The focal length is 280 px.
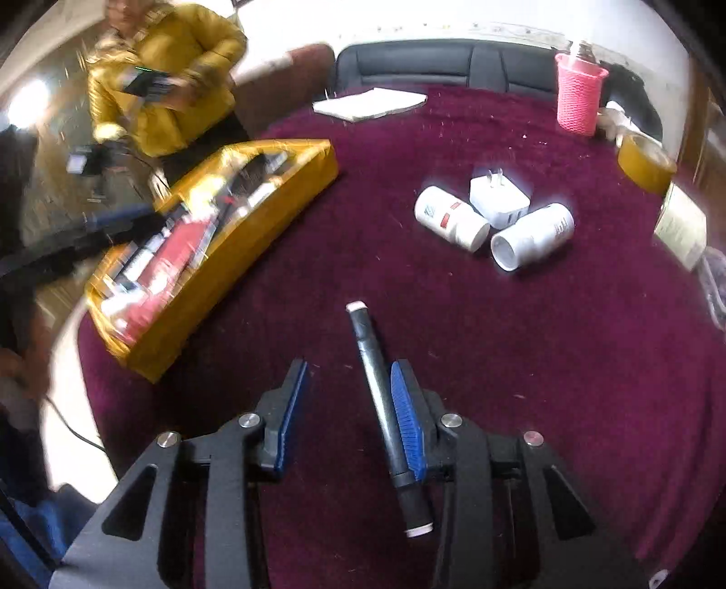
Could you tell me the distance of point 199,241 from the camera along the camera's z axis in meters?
0.247

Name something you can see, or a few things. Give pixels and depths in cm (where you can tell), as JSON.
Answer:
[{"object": "black pen", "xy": [386, 417], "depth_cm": 13.6}, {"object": "yellow jacket", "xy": [164, 86]}, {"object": "yellow box", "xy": [254, 254], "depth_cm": 25.2}, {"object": "white plug adapter", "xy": [499, 200], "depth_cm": 19.6}, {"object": "pink knitted holder", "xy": [579, 95]}]

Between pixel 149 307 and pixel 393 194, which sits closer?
pixel 149 307

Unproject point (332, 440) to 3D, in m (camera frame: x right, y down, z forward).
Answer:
(-0.010, 0.082, 0.146)

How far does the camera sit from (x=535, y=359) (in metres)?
0.142

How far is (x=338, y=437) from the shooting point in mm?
146

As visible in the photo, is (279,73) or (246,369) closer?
(246,369)

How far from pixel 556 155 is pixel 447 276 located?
28.0 cm

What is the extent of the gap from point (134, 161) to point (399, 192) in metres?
3.138

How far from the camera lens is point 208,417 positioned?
169mm

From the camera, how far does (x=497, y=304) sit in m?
0.171

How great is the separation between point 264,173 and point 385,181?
15.4 centimetres

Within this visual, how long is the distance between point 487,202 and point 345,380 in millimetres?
177

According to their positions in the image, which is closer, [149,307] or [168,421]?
[168,421]

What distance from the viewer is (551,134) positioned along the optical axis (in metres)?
0.294

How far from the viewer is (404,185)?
0.272 metres

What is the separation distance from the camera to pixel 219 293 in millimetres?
231

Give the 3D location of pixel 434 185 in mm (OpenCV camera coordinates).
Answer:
(88, -116, 263)
